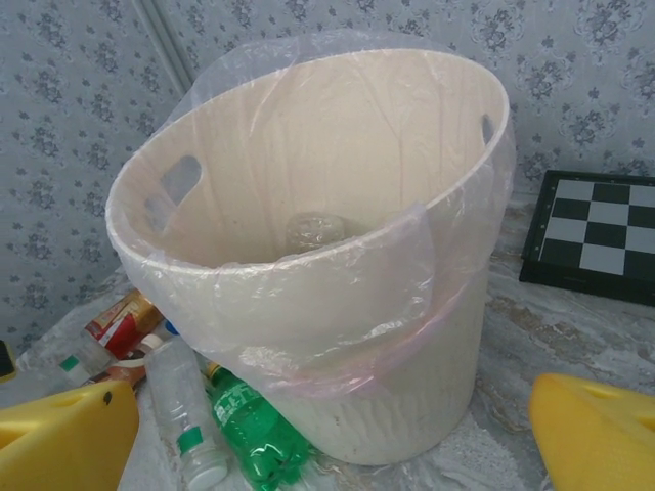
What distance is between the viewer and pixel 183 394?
43.2 centimetres

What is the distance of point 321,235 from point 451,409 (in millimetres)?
214

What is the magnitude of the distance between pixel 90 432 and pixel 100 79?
78.7 cm

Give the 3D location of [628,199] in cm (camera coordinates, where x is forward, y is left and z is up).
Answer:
(48.7, -36.9, 5.7)

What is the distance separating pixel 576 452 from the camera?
0.08 meters

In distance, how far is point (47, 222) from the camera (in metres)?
0.67

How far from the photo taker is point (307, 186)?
432mm

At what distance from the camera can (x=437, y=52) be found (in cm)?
29.9

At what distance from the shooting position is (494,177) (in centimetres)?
18.9

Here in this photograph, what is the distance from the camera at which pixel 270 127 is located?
385 mm

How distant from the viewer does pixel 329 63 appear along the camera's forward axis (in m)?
0.35

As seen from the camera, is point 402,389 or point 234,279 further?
point 402,389

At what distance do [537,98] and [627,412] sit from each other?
1.815ft

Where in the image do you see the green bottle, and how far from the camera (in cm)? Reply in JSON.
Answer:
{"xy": [251, 430], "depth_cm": 37.7}

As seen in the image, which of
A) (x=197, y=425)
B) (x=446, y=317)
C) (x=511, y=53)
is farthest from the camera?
(x=511, y=53)

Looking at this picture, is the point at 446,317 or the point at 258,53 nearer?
the point at 446,317

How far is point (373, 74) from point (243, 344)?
0.863 feet

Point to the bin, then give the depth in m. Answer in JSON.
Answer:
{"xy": [338, 307], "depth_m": 0.179}

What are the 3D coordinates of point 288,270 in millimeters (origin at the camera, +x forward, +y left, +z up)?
(169, 17, -10)
